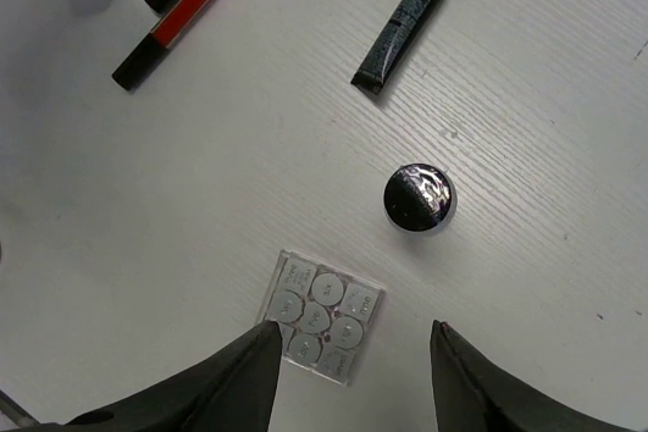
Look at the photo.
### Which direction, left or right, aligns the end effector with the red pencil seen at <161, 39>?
left

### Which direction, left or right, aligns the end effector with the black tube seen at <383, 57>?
right

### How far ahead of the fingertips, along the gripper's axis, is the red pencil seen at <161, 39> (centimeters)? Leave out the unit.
22.6

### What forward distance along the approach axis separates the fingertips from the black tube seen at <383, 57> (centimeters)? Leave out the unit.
19.1

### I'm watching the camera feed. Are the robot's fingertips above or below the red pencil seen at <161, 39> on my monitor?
below

